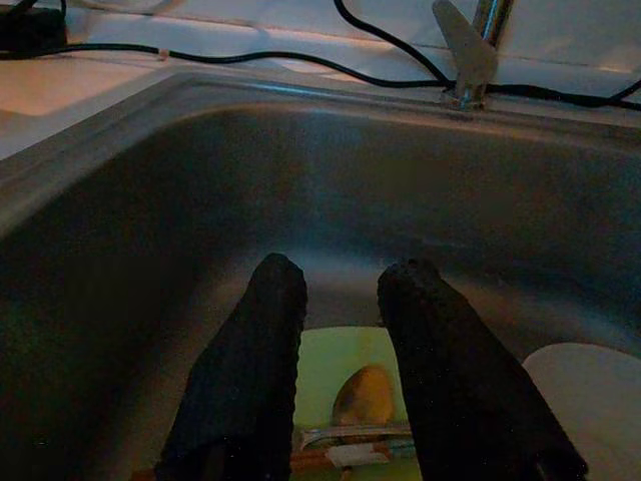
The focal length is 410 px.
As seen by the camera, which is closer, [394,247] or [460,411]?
[460,411]

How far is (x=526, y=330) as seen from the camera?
0.361 metres

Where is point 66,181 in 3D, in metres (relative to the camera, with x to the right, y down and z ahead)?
(-0.129, -0.027, 0.202)

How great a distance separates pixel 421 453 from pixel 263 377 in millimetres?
34

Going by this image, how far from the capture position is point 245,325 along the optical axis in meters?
0.072

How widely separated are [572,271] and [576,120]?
0.134m

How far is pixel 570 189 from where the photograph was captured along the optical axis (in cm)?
33.2

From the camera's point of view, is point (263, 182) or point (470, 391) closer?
point (470, 391)

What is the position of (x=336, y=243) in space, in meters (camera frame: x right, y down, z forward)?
(0.015, 0.008, 0.388)

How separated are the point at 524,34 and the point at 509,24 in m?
0.018

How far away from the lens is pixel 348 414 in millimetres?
271

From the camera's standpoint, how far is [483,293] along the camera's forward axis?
1.264 ft

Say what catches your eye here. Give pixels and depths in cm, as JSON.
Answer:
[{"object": "tap", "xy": [466, 50], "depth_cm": 31.3}, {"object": "green plate", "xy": [331, 365], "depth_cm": 31.1}]

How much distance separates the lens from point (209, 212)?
32.9 cm

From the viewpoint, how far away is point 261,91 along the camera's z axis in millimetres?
346

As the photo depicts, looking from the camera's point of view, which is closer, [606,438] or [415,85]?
[606,438]

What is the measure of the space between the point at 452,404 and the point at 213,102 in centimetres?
31.0

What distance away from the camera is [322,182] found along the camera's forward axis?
1.189 feet
